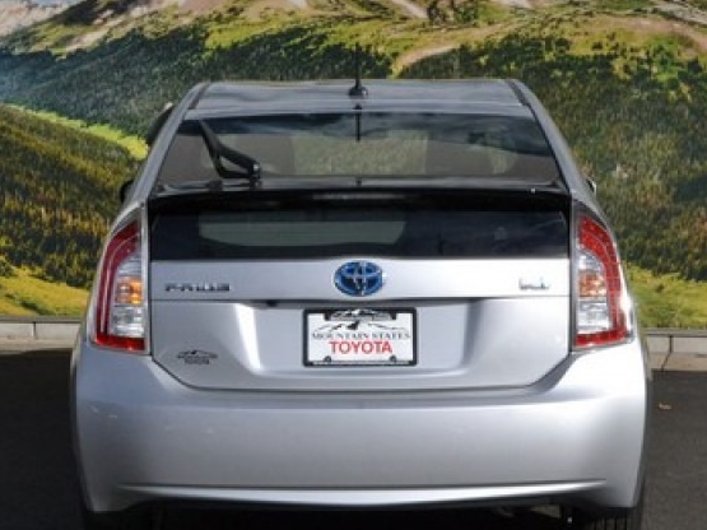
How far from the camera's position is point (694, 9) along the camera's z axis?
11254 millimetres

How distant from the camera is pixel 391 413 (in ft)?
18.3

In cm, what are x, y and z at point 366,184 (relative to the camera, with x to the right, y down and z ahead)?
(4, -25, 581)

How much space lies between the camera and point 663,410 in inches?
359

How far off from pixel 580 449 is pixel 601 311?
436mm

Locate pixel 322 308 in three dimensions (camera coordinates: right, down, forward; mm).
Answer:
(-93, 134, 5683)

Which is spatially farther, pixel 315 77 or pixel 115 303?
pixel 315 77

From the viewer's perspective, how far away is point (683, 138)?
11.2 metres

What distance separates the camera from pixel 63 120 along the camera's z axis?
39.7ft

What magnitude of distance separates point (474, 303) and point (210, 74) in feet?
21.8

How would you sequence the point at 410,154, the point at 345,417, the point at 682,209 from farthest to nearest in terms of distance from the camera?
1. the point at 682,209
2. the point at 410,154
3. the point at 345,417

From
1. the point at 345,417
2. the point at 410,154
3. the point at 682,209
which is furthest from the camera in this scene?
the point at 682,209

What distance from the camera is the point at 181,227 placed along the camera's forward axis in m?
5.79

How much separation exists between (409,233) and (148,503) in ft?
3.81

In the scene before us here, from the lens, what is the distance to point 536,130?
6588mm

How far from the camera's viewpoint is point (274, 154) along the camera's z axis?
6.78m

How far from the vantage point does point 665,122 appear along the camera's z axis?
11.2 meters

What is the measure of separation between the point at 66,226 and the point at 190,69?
1.34 m

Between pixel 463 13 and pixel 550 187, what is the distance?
5.87 m

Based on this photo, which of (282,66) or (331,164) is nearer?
(331,164)

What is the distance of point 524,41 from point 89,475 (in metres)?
6.37

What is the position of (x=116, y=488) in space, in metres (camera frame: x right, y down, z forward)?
(-0.73, 0.69, 5.77)

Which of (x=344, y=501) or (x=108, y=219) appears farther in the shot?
(x=108, y=219)
